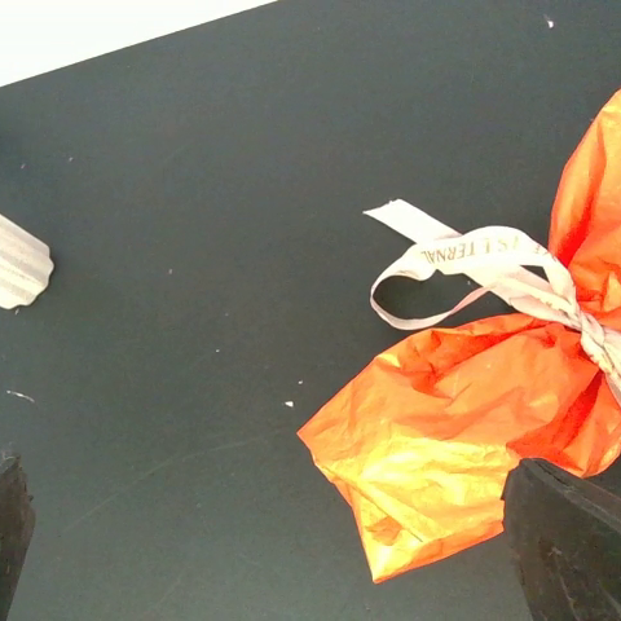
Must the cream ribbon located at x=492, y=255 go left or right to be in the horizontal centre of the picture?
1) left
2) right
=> 1
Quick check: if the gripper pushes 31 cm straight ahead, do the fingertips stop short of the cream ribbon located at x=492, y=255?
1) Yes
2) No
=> 2
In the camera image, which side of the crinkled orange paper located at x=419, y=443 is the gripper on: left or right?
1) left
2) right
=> 1
